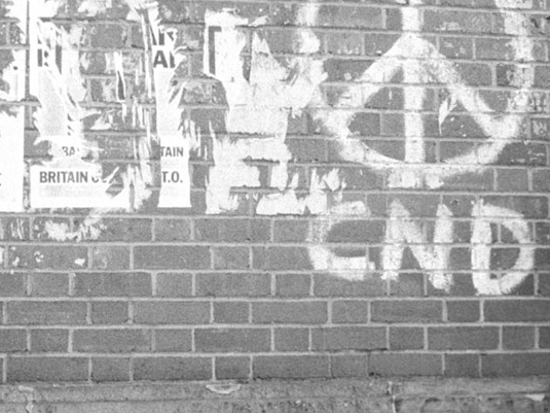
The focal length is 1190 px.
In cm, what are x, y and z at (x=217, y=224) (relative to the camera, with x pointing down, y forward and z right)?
(6, 428, -21)

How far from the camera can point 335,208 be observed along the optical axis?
14.4 ft

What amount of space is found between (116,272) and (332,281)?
2.60 feet

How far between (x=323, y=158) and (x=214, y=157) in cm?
41

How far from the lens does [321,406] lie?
13.8ft

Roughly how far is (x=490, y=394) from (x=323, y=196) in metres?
0.95

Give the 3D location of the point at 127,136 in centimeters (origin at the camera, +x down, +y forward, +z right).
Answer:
(-25, 426, -53)

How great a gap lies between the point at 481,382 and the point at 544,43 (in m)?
1.31

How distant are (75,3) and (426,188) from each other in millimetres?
1456

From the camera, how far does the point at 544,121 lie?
4614 mm

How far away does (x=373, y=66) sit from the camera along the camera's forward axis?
14.7 ft

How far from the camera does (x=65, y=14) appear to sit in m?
4.24

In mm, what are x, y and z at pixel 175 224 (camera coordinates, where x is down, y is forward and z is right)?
(63, 4252, -358)

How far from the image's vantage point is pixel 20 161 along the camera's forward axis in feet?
13.7

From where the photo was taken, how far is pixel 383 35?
449 centimetres

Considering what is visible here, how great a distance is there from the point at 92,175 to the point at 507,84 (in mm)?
1613

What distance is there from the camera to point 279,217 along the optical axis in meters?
4.34

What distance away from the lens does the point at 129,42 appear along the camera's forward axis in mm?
4286
